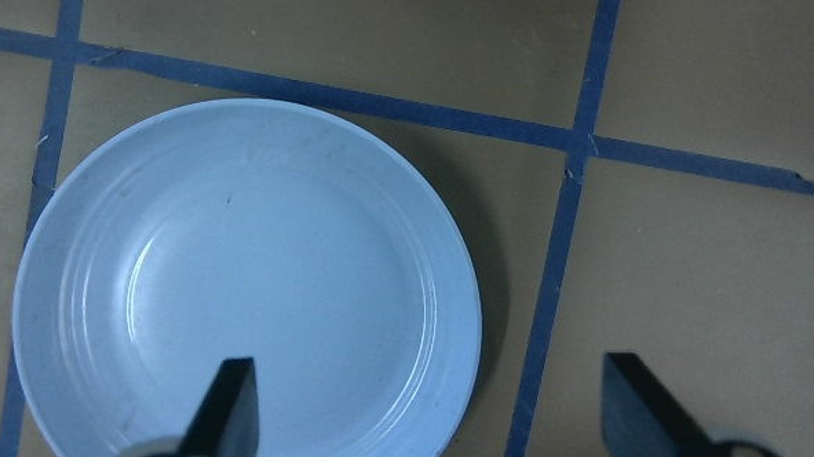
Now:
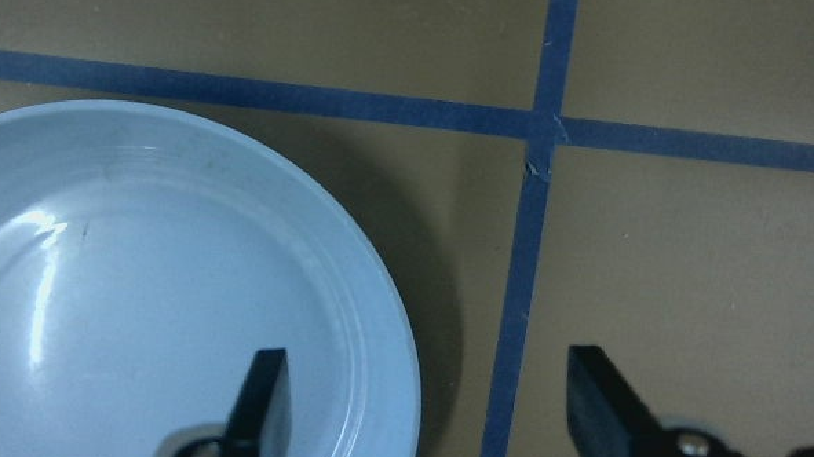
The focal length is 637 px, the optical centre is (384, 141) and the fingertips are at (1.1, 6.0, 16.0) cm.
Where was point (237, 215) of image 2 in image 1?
[345, 194]
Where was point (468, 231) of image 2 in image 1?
[518, 219]
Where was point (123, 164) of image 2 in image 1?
[262, 149]
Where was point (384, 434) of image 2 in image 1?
[447, 373]
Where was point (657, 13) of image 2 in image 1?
[669, 62]
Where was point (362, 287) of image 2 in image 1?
[439, 254]
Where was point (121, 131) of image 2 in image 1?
[268, 123]
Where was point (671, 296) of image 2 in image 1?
[671, 280]
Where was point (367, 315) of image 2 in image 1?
[440, 279]
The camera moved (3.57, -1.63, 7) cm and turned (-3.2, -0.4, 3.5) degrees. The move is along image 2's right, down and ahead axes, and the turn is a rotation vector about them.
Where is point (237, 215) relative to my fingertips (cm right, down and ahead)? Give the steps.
Same point in image 1: (345, 194)
Lens distortion: small
Corrected for the turn = (345, 194) rotated by (3.2, 0.4, -3.5) degrees = (352, 160)
Disparity in x = 352 - 237 = 115 px
Pixels from centre = 352 - 384 = -32 px
Depth = (focal length × move right - pixels from centre × move ahead) / disparity = (637 × 3.57 - (-32) × 7) / 115 = (2274.09 - (-224)) / 115 = 2498.09 / 115 = 21.7 cm
Right of the camera = (x - centre x) × depth / focal length = (237 - 384) × 21.7 / 637 = -5.0 cm
Down from the camera = (y - centre y) × depth / focal length = (215 - 141) × 21.7 / 637 = 2.5 cm
Offset = (right, down, depth) - fingertips = (-5.0, 2.5, 21.7) - (1.1, 6.0, 16.0) = (-6.1, -3.5, 5.7) cm
Between the fingers? no
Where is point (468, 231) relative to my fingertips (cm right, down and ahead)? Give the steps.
Same point in image 1: (518, 219)
Lens distortion: small
Corrected for the turn = (518, 219) rotated by (3.2, 0.4, -3.5) degrees = (525, 175)
Disparity in x = 525 - 468 = 57 px
Pixels from centre = 525 - 384 = 141 px
Depth = (focal length × move right - pixels from centre × move ahead) / disparity = (637 × 3.57 - 141 × 7) / 57 = (2274.09 - 987) / 57 = 1287.09 / 57 = 22.6 cm
Right of the camera = (x - centre x) × depth / focal length = (468 - 384) × 22.6 / 637 = 3.0 cm
Down from the camera = (y - centre y) × depth / focal length = (231 - 141) × 22.6 / 637 = 3.2 cm
Offset = (right, down, depth) - fingertips = (3.0, 3.2, 22.6) - (1.1, 6.0, 16.0) = (1.9, -2.8, 6.6) cm
Between the fingers? no
